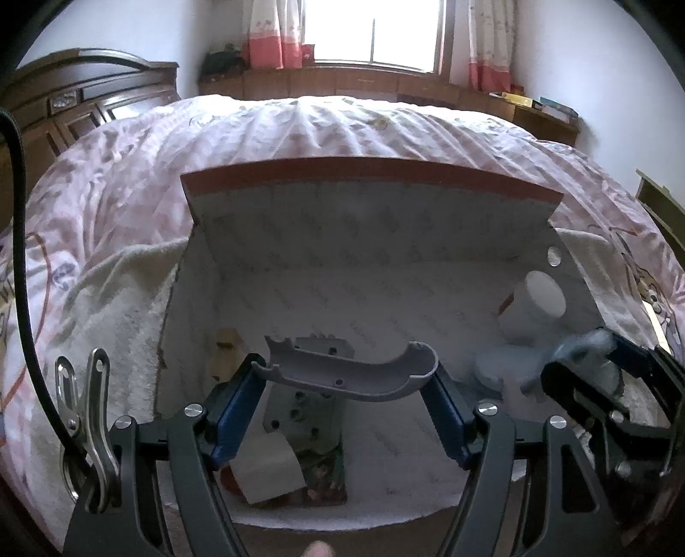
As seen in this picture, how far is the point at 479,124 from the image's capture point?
0.906m

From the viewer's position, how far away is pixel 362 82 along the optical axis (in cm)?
167.8

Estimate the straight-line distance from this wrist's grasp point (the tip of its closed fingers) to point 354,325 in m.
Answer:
0.044

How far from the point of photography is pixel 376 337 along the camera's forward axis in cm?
16.8

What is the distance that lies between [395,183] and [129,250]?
0.248m

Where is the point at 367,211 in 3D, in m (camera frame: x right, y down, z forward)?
(0.015, -0.048, 0.161)

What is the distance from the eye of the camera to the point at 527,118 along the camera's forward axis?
1.488 m

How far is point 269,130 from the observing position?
0.376 meters

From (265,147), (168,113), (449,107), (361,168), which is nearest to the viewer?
(361,168)

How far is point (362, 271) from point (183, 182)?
140mm

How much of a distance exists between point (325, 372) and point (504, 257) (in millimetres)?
204

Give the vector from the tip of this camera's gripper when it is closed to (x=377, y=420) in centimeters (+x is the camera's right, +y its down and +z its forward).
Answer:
(2.0, 4.0, 0.5)

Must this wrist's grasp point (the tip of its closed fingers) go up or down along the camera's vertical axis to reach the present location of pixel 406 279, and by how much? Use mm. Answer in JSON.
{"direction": "up", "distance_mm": 41}

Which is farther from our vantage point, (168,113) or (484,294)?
(168,113)

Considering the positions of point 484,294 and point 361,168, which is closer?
point 361,168

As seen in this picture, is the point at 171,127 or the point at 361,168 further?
the point at 171,127

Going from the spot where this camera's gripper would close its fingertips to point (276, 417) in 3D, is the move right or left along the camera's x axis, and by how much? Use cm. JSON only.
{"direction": "left", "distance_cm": 3.5}

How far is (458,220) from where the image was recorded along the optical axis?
173mm

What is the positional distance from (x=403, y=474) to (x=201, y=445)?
0.110 metres

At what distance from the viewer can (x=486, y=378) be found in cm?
12.9

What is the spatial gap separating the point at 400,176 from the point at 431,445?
0.518ft

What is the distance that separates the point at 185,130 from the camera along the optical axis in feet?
1.525

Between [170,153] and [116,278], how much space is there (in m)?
0.330

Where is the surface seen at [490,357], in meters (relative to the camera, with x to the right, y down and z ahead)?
(0.093, 0.044, 0.144)

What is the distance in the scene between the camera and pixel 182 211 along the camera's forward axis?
261 millimetres

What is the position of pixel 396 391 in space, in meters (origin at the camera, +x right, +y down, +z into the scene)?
(0.020, 0.039, 0.092)

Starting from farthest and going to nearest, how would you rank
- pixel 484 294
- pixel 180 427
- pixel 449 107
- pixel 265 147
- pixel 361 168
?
pixel 449 107 > pixel 265 147 > pixel 484 294 > pixel 361 168 > pixel 180 427
